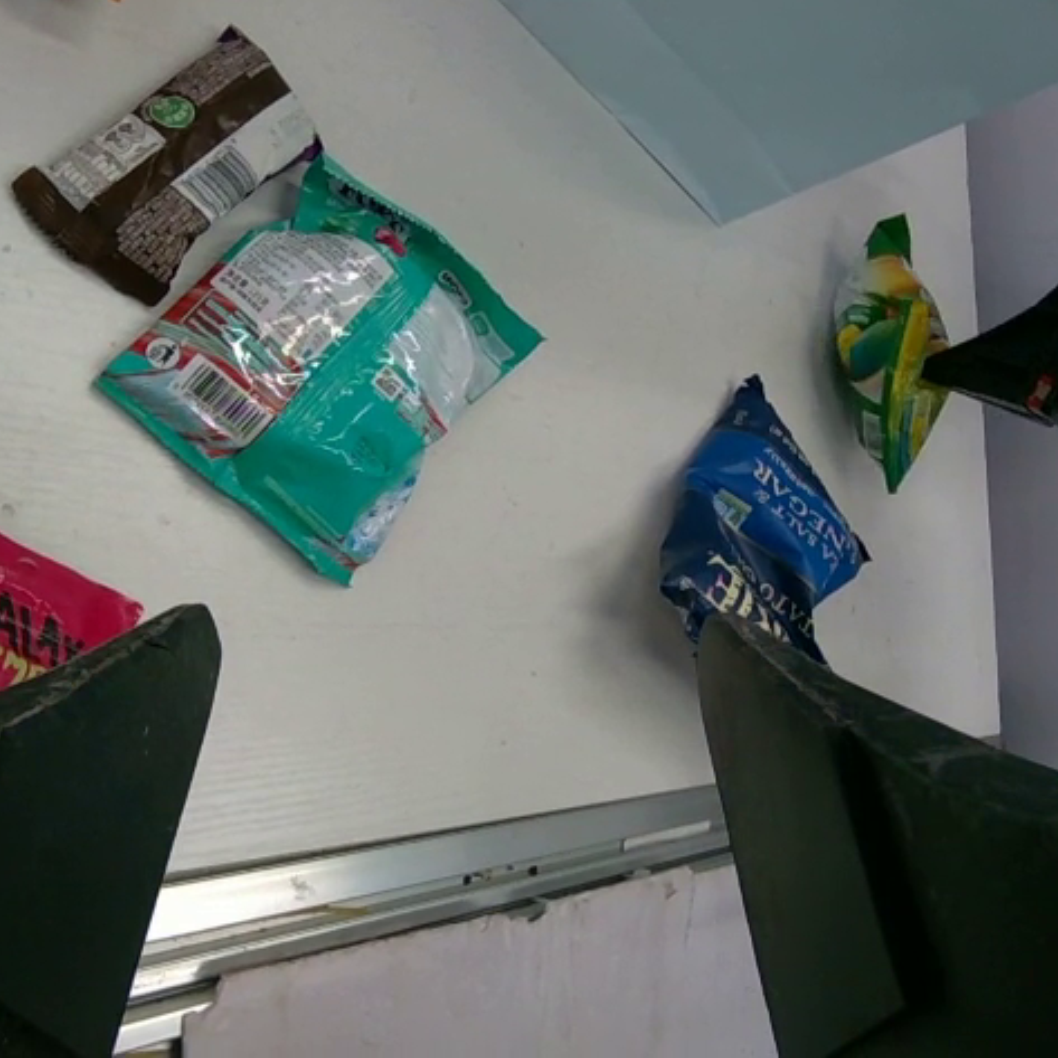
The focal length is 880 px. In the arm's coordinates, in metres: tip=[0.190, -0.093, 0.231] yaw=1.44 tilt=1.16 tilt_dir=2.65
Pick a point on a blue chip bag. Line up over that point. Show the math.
Blue chip bag: pixel (761, 544)
Spot straight below the gripper: (91, 641)
Gap right in the picture: about 0.336 m
Gap up in the picture: about 0.058 m
Picture right, in the arm's axes = (cos(yaw), sin(yaw)) = (cos(1.44), sin(1.44)) = (0.130, 0.991)
Picture up, in the arm's axes = (-sin(yaw), cos(yaw)) = (-0.991, 0.130)
Move = gap right * picture right + gap up * picture up = 0.336 * (0.130, 0.991) + 0.058 * (-0.991, 0.130) = (-0.014, 0.341) m
Target = tip + move = (0.190, -0.093) + (-0.014, 0.341) = (0.176, 0.248) m
Distance to move = sqrt((-0.014)^2 + 0.341^2) = 0.341 m
Already lined up (within 0.02 m)? 0.341 >= 0.02, so no
